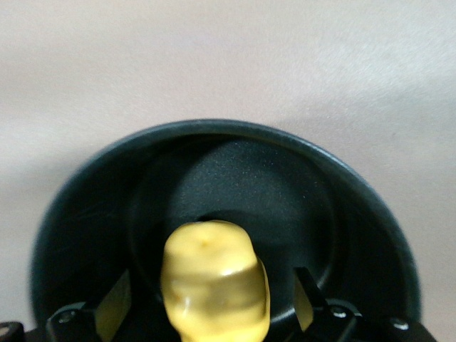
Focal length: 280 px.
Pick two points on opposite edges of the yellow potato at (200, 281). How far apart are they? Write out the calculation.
Actual size ≈ 6.2 cm
Edge pixels: (160, 281), (267, 281)
Apparent size = 267 − 160 = 107 px
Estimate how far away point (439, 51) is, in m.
0.166
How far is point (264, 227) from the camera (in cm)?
19.1
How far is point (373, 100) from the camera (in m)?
0.174
